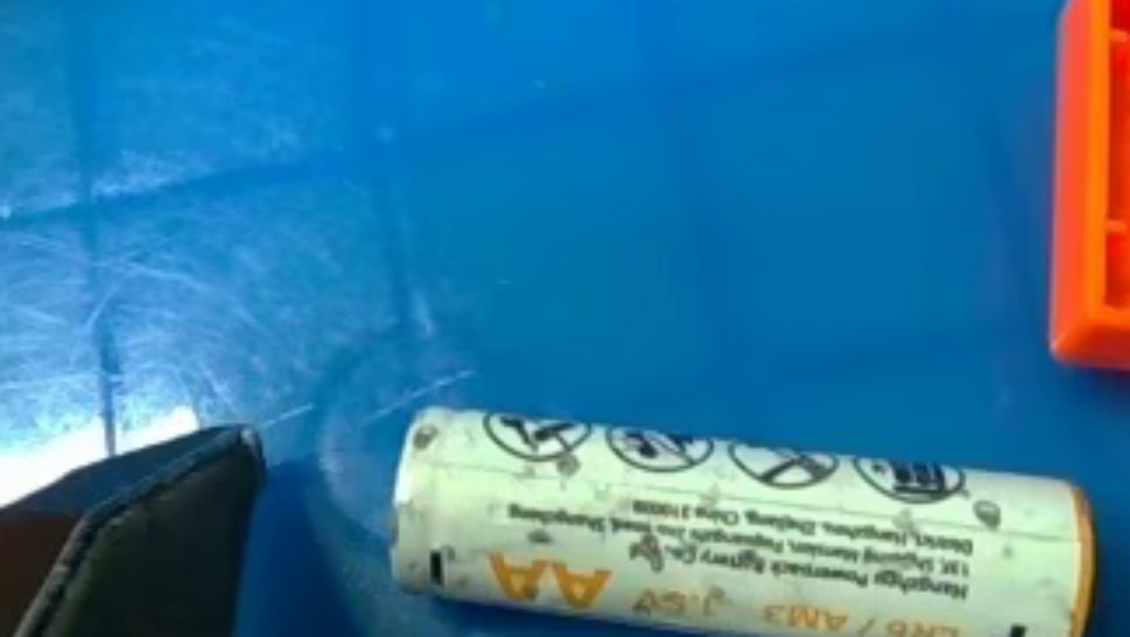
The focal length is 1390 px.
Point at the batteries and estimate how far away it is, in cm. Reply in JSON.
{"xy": [743, 533], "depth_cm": 9.5}
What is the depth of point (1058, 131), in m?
0.110
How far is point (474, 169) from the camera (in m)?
0.113
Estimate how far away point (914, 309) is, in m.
0.108
